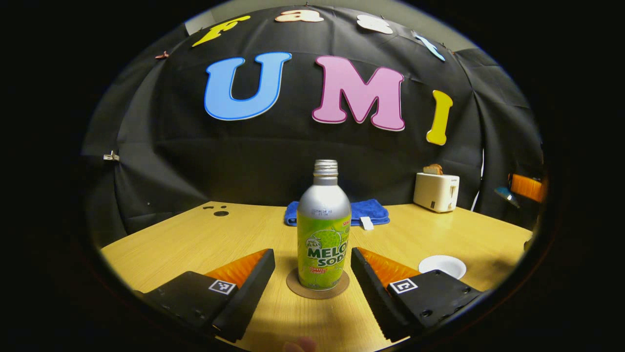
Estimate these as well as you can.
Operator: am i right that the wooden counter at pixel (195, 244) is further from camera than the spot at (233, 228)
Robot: no
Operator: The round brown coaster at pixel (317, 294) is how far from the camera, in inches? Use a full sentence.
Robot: From the lens, the round brown coaster at pixel (317, 294) is about 6 inches away.
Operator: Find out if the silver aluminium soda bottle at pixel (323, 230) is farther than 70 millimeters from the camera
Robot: yes
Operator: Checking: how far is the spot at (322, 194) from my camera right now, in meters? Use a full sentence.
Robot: From the viewpoint of this photo, the spot at (322, 194) is 0.15 meters away.
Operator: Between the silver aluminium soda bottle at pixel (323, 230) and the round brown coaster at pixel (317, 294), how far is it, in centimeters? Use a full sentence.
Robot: The silver aluminium soda bottle at pixel (323, 230) lies at a distance from the round brown coaster at pixel (317, 294) of about 12 centimeters.
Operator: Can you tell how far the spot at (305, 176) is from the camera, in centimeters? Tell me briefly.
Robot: The spot at (305, 176) sits 50 centimeters from the camera.
